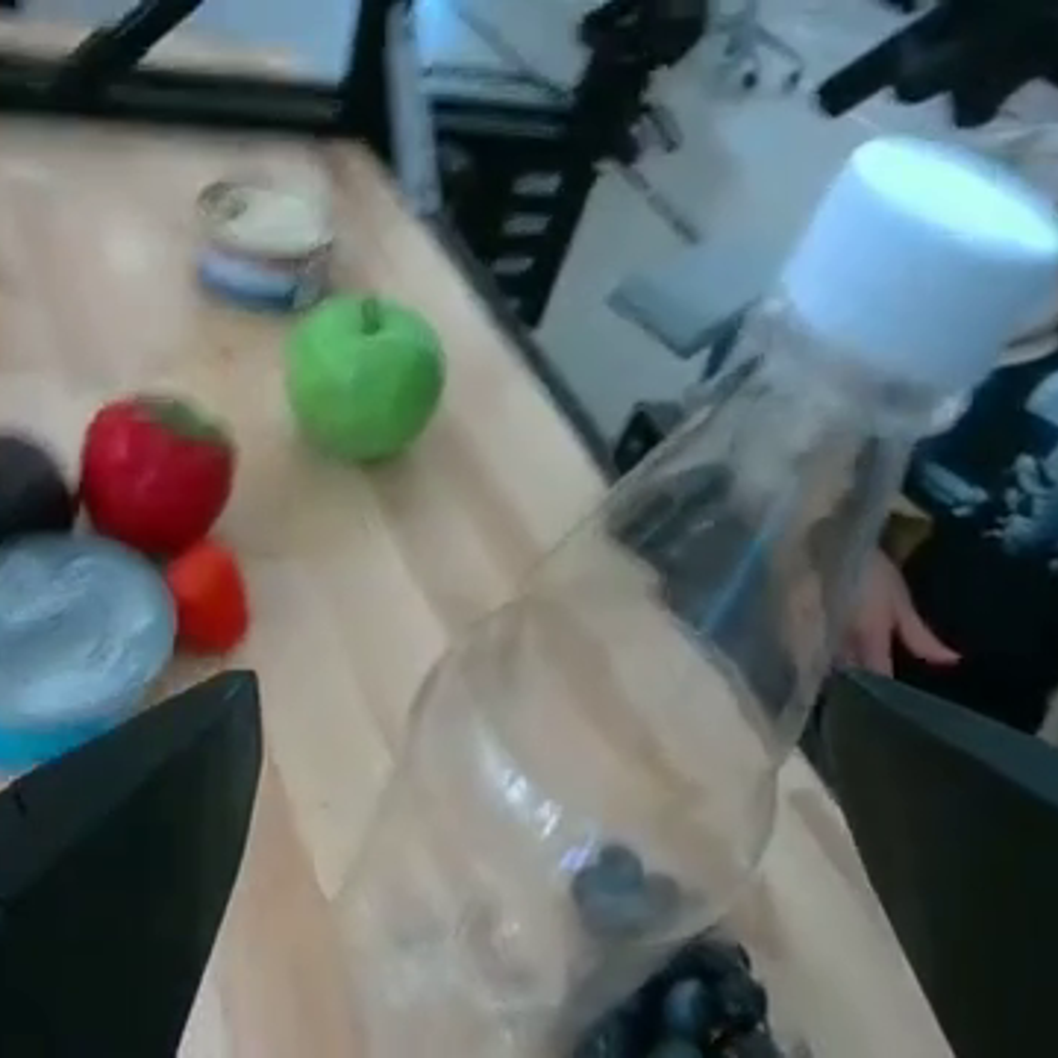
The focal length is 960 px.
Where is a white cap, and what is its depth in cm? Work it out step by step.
Position in the image: (930, 263)
Edges: (821, 205), (1035, 323)
Size in pixels = sqrt((1035 - 821)^2 + (323 - 205)^2) = 244 px
Physical size: about 3.3 cm
Distance from the camera = focal length * physical size / size in pixels = 960 * 3.3 / 244 = 13.0 cm
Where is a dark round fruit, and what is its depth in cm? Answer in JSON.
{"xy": [1, 498], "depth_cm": 35.8}
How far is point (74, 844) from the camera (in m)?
0.065
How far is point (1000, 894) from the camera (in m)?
0.079
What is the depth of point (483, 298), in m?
0.651
